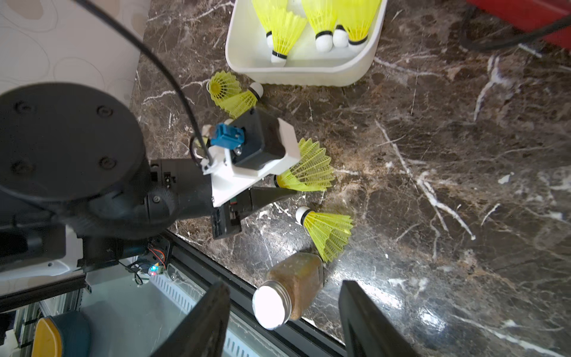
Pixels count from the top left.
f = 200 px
<question>Figure out whether the neon yellow shuttlecock at [318, 21] lies left or right of the hand.</question>
<answer>right</answer>
<question>How far is the white storage box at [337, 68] from where the fingertips are in cm?</question>
<answer>roughly 23.9 cm</answer>
<question>Along the approach vector, what's the offset from the TCP to the neon yellow shuttlecock at [318, 21] in cm?</question>
<answer>roughly 30.1 cm</answer>
<question>In the wrist camera image, does the gripper need to move up or down to point straight at the neon yellow shuttlecock at [318, 21]?</question>
<answer>up</answer>
